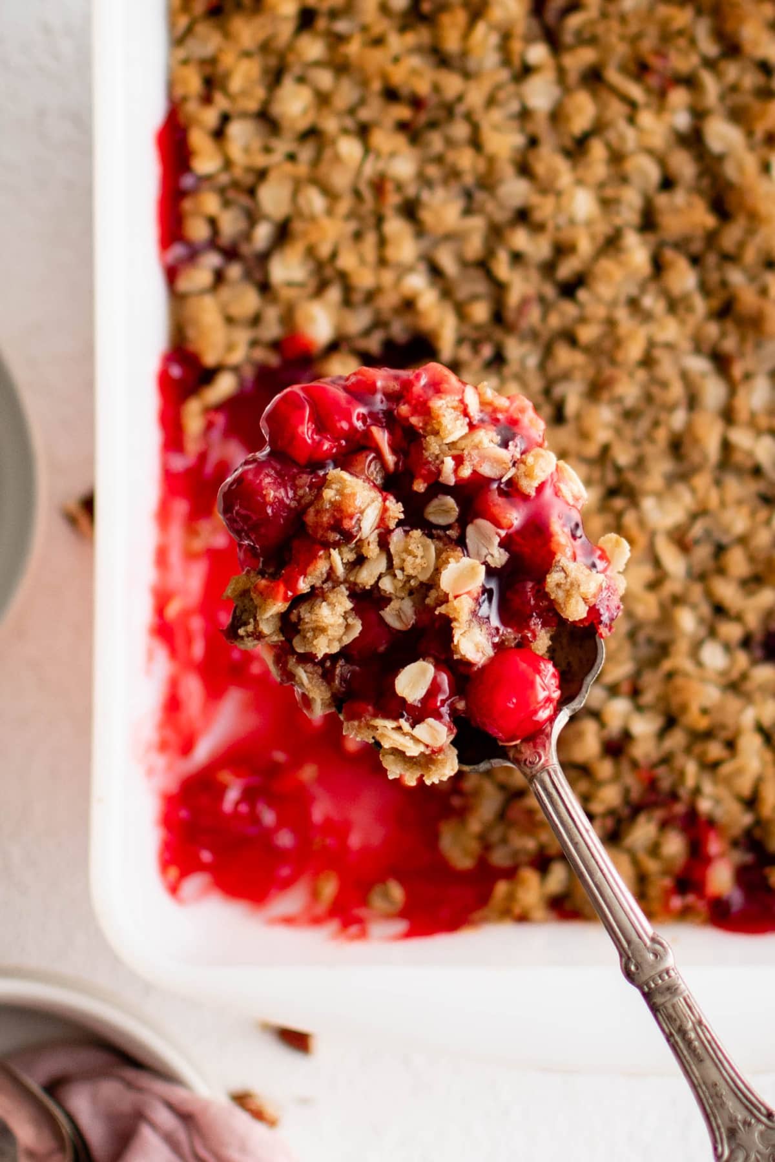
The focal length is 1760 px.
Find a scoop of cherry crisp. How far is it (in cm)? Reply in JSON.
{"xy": [414, 559], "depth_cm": 33.2}
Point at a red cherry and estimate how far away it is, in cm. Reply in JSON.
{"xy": [314, 423], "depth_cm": 33.0}
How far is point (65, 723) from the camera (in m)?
0.451
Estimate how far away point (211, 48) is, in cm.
44.0
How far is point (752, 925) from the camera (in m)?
0.436
